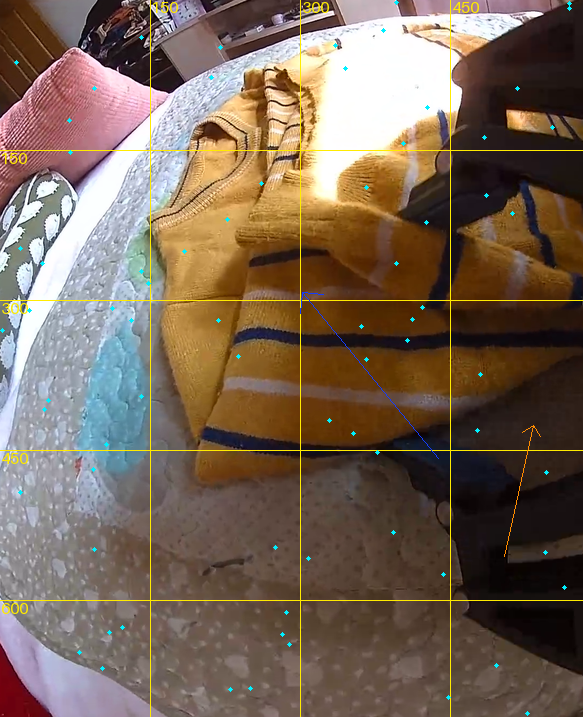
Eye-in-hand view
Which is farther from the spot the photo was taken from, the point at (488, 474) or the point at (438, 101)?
the point at (438, 101)

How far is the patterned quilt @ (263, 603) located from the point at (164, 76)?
2.351 m

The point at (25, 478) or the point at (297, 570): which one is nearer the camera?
the point at (297, 570)

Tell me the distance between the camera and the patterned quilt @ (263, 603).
0.101 m

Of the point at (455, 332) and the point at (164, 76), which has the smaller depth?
the point at (455, 332)

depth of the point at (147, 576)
0.120 m

